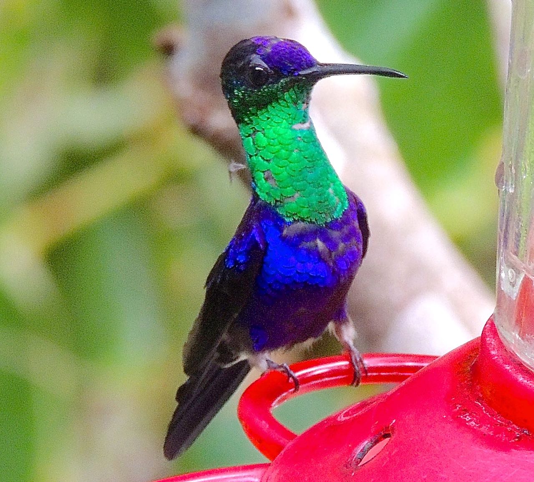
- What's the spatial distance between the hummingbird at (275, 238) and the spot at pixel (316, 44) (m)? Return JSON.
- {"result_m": 0.066}
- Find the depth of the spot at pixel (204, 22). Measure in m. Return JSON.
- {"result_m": 0.270}
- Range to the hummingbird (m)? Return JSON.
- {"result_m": 0.243}
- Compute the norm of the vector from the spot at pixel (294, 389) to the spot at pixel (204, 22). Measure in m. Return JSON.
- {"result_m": 0.096}
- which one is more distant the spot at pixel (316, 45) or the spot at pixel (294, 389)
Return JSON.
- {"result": "spot at pixel (316, 45)"}
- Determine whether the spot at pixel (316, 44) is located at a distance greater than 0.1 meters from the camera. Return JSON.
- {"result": true}
